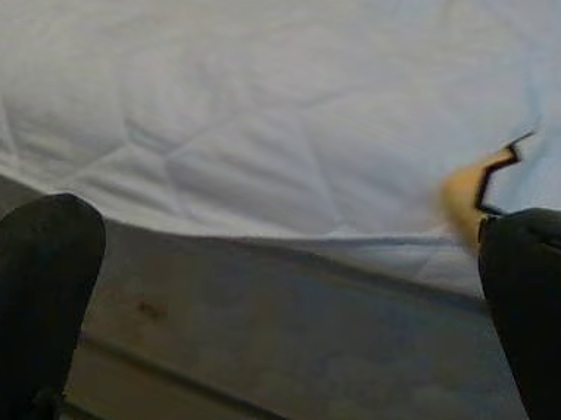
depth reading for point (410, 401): 490 millimeters
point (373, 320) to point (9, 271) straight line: 391 millimeters
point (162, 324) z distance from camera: 588 millimeters
